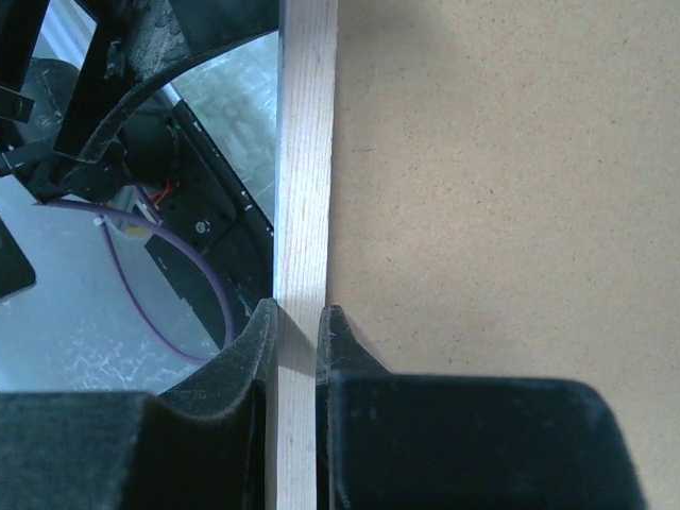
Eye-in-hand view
What's the distance to pixel (x=94, y=57) from the camera position, in inches?
=> About 6.2 inches.
What's the distance to pixel (x=181, y=103) from the camera position, in inches?
=> About 15.7 inches.
What's the distance to pixel (x=635, y=63) from the camera position, in inches?
=> About 6.0 inches.
What's the distance to pixel (x=360, y=169) from the camera position, in inches?
=> About 6.3 inches.
What's the distance to pixel (x=628, y=215) from the camera position, in inches?
=> About 6.7 inches.
